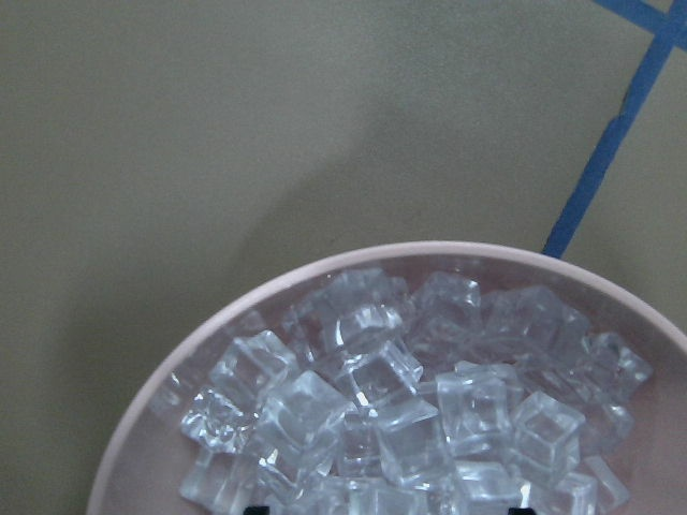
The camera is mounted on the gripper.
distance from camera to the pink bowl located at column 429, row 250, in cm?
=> Approx. 13.0 centimetres
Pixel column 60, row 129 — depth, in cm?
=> Approx. 22.4 centimetres
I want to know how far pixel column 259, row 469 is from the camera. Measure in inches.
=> Approx. 7.4 inches
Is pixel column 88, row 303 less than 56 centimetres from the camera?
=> Yes
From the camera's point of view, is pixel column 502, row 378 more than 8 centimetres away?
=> Yes
